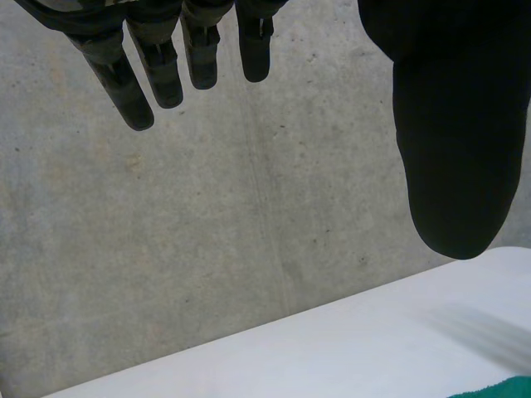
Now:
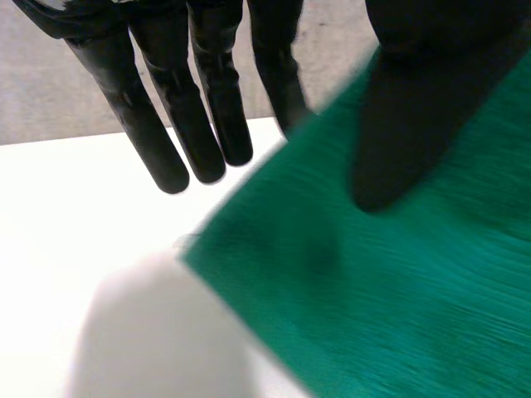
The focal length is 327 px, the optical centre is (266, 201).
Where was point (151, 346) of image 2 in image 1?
out of view
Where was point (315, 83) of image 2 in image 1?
[332, 275]
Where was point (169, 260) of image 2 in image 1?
out of view
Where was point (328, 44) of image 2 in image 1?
[335, 244]
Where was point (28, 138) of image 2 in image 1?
[93, 376]
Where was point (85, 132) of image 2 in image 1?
[141, 359]
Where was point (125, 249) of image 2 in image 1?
out of view
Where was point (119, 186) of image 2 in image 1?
out of view
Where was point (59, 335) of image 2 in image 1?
out of view
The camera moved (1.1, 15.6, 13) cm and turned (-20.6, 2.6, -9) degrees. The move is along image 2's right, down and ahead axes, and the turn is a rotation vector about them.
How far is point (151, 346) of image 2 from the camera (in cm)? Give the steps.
Match in image 1: out of view, so can't triangulate
Estimated depth ≈ 26.6 cm
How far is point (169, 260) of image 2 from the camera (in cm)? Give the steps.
Match in image 1: out of view, so can't triangulate
Estimated depth ≈ 33.8 cm
